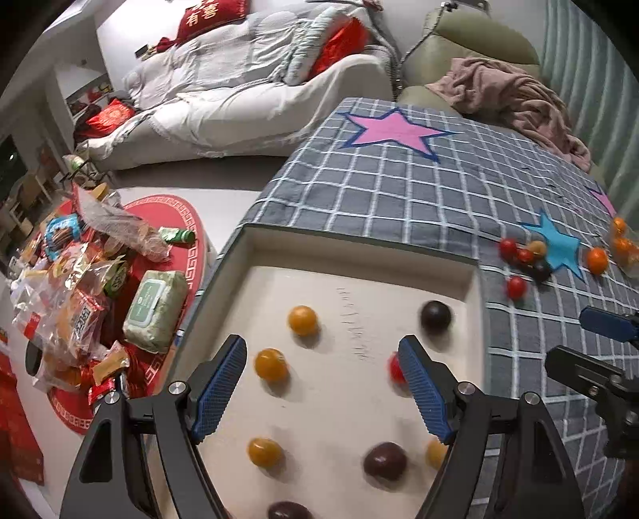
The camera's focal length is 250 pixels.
Estimate the camera's range to the spot at (x=380, y=426).
Options: 14.1 centimetres | 27.7 centimetres
14.1 centimetres

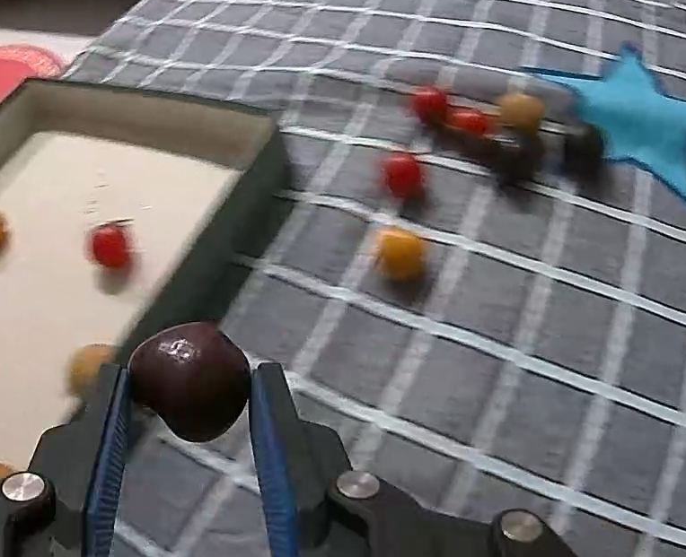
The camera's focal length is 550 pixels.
Estimate the camera's range to the spot at (x=179, y=374).
Options: 11.1 centimetres | 2.9 centimetres | 5.7 centimetres
11.1 centimetres

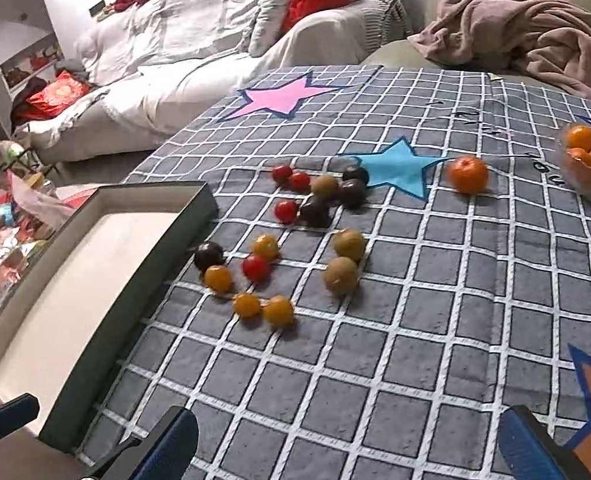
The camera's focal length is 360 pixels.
Estimate the camera's range to the spot at (x=558, y=104).
Options: 45.3 centimetres | 14.6 centimetres | 25.7 centimetres
45.3 centimetres

